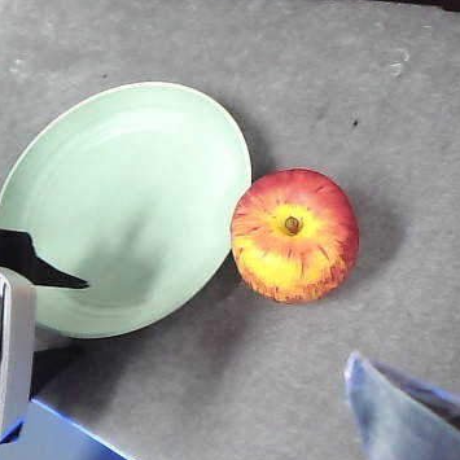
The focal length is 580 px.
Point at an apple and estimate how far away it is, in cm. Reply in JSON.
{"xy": [294, 235], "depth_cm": 30.2}
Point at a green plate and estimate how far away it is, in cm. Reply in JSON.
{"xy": [125, 192], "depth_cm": 43.7}
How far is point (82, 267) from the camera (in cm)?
42.4
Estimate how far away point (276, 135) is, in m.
0.405
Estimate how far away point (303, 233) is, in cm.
30.0
